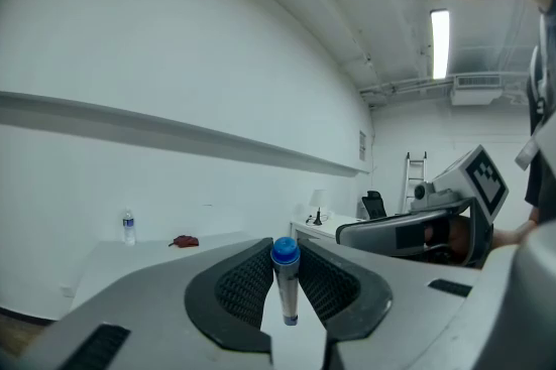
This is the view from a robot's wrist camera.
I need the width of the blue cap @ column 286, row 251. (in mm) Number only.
18
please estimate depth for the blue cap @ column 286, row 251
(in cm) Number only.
9.1
